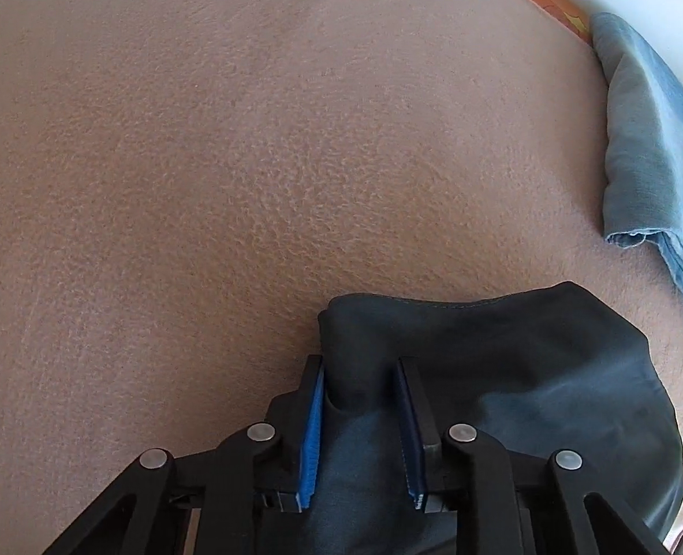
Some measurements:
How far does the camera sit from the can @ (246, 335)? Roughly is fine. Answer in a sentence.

I can't spot any can.

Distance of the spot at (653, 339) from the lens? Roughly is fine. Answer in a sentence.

It's 18 centimetres away.

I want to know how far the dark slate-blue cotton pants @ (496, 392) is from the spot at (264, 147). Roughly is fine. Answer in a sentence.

My estimate is 14 centimetres.

